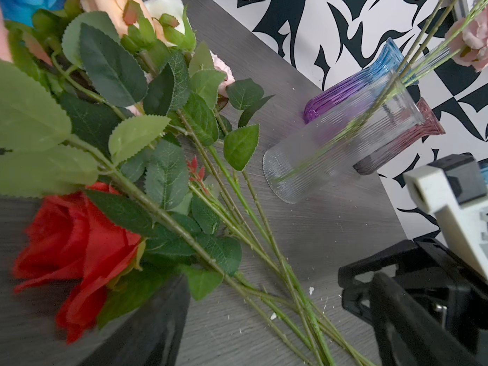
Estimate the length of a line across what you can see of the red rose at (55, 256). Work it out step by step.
True span ≈ 4.3 cm
Endpoints: (30, 241), (104, 285)
Apparent span = √((104 − 30)² + (285 − 241)²) = 86 px
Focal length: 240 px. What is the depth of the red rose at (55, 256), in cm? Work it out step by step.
Distance from the camera = focal length × true span / apparent span = 240 × 4.3 / 86 = 12.0 cm
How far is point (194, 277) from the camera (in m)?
0.155
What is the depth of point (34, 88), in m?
0.114
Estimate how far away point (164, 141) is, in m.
0.179
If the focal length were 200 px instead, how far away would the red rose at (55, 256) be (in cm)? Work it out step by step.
Distance from the camera = focal length × true span / apparent span = 200 × 4.3 / 86 = 10.0 cm
